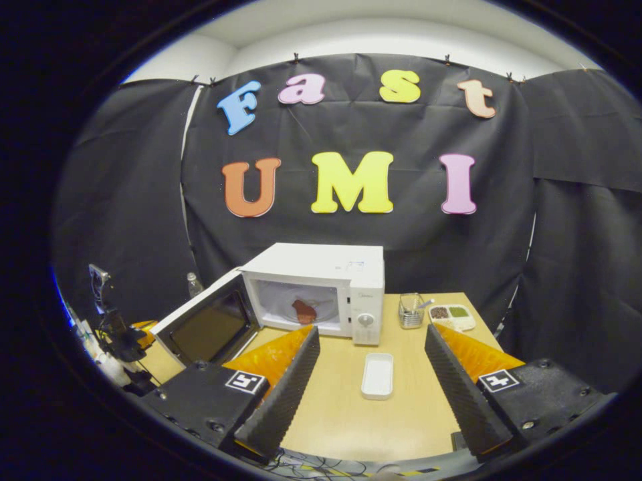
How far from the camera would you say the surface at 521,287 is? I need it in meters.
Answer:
0.750 meters, roughly.
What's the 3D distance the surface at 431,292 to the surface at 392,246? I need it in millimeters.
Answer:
Looks like 346 millimeters.
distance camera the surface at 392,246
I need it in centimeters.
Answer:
Roughly 92.4 centimeters.
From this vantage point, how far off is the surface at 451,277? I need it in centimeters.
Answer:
Approximately 88.7 centimeters.
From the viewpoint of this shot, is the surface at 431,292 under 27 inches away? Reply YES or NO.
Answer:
NO
